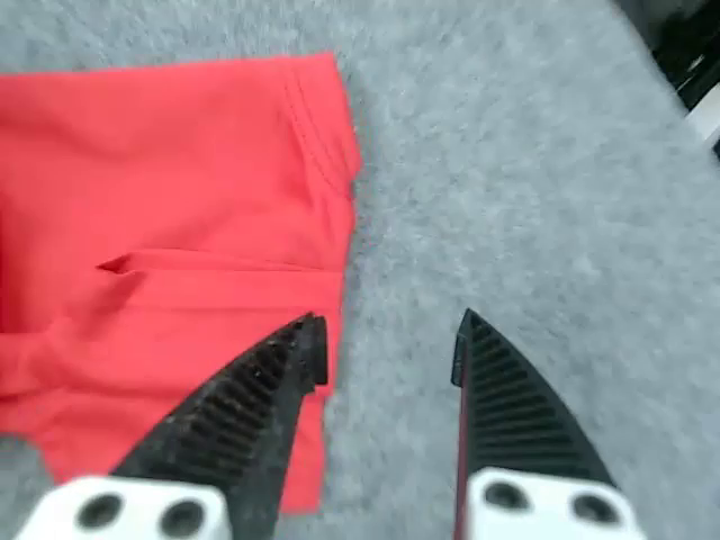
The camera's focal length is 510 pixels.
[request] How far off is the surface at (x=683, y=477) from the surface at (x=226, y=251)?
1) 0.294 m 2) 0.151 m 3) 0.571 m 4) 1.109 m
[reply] 1) 0.294 m
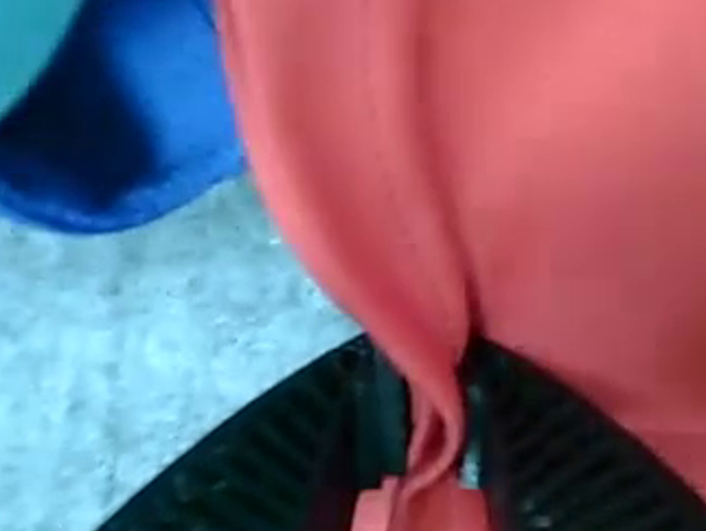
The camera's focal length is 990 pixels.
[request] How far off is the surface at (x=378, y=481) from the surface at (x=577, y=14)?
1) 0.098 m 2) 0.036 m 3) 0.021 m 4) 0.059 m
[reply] 4) 0.059 m
